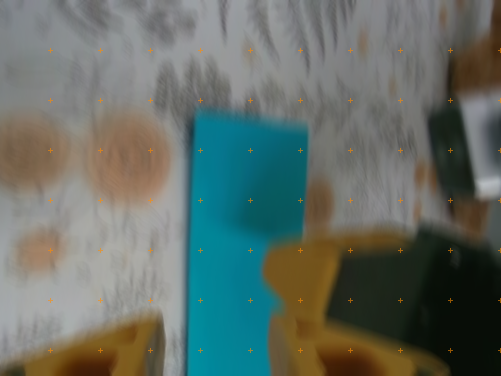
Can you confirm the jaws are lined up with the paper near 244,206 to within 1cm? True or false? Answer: false
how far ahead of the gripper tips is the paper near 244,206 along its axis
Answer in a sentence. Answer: The forward offset of the paper near 244,206 from the gripper's fingertips along the tool axis is 10.8cm.
